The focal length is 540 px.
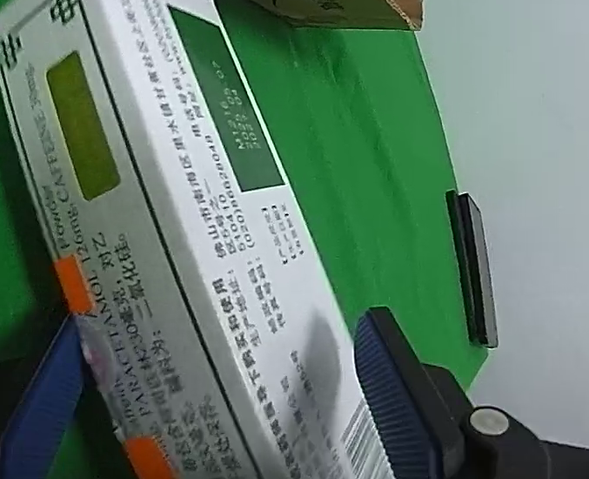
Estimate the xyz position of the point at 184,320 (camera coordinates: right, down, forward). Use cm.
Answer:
(-2.0, 1.5, 9.7)

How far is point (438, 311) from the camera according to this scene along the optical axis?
0.422m

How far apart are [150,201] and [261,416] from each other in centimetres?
4.5

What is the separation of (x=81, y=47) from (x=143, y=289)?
0.049m

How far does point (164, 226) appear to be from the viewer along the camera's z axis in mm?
95

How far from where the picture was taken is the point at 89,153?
9.8 centimetres

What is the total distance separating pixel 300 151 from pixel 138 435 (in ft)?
0.559

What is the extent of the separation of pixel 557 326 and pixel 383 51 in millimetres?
366

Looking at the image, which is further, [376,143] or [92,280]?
[376,143]

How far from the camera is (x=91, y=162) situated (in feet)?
0.322

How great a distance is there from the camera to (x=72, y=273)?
10.5cm

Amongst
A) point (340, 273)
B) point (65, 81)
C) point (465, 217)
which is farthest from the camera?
point (465, 217)

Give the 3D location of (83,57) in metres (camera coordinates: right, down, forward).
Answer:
(-0.041, -0.035, 0.094)

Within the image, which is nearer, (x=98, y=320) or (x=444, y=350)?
(x=98, y=320)

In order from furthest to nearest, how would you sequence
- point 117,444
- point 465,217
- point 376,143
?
point 465,217 → point 376,143 → point 117,444

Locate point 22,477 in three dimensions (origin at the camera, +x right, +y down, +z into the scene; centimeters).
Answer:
(-3.9, 3.7, 6.7)

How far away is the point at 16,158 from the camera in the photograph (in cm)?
11.7

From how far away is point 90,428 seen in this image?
0.123 m

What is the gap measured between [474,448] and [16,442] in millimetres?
69

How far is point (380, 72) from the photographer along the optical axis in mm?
413

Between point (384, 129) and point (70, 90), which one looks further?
point (384, 129)

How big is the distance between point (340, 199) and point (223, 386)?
0.195 meters

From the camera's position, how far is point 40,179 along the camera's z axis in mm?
104
